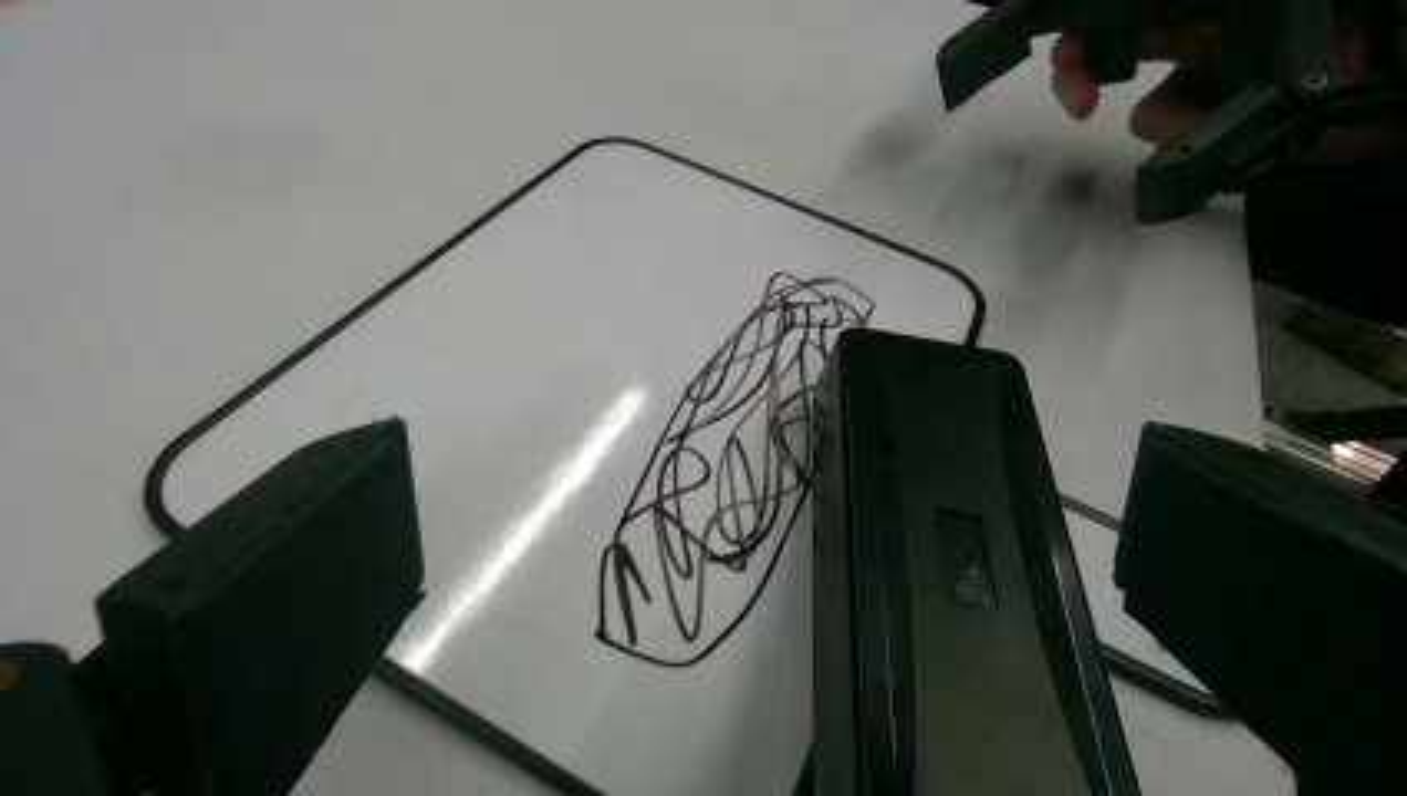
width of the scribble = 1.6 inches
